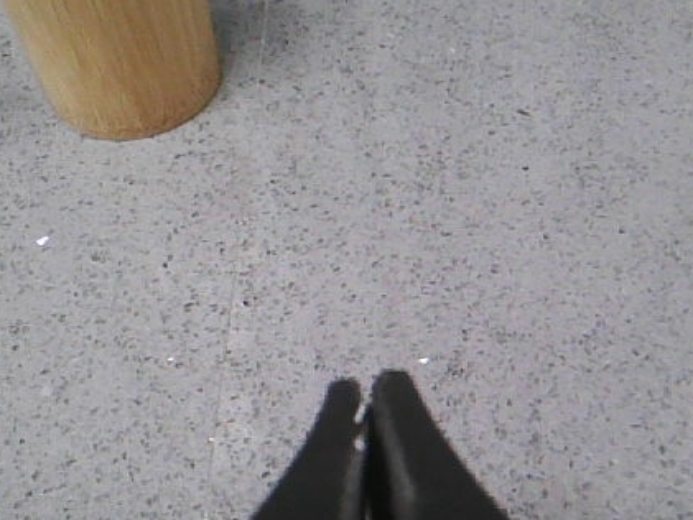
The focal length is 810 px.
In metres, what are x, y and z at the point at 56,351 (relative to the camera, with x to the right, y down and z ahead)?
(-0.105, 0.033, 0.302)

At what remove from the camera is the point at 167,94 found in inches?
13.61

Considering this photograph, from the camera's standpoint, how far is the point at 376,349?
296 millimetres

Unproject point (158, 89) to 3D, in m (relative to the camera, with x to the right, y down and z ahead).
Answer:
(-0.079, -0.072, 0.341)

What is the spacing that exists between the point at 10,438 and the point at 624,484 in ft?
0.671

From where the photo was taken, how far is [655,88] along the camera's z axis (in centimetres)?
36.6

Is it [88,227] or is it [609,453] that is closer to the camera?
[609,453]

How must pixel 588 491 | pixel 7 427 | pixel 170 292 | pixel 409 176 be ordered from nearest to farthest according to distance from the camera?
pixel 588 491 < pixel 7 427 < pixel 170 292 < pixel 409 176

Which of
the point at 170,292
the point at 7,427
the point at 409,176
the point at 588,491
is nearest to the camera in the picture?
the point at 588,491

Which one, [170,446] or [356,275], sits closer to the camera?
[170,446]

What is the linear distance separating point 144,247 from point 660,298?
201 mm

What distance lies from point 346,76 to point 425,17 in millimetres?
58

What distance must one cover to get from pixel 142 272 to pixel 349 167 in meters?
0.096

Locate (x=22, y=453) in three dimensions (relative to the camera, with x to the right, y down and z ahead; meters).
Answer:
(-0.108, 0.064, 0.281)

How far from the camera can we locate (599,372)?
0.287 m

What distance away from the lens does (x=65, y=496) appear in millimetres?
272

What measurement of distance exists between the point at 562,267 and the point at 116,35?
194 millimetres

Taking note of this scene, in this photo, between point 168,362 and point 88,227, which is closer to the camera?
point 168,362

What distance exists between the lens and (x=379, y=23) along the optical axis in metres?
0.401

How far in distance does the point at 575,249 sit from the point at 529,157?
0.166ft

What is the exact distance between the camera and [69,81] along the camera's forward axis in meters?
0.332

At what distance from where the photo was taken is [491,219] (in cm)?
32.8

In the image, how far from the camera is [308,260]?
32.0cm
